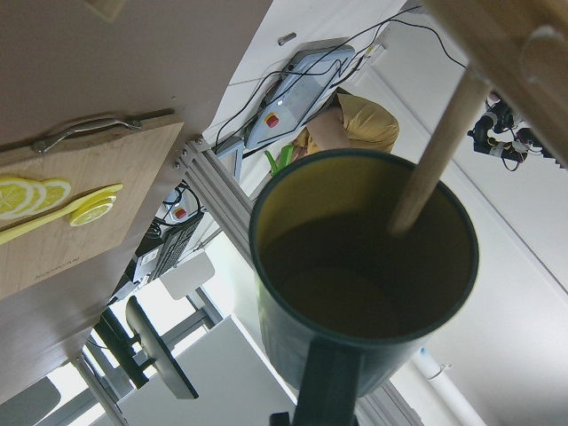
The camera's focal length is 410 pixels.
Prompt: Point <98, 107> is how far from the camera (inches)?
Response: 16.2 inches

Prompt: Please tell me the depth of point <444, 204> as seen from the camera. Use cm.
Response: 17.0 centimeters

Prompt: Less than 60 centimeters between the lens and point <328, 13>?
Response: no

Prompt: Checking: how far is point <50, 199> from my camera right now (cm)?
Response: 45.0 centimeters

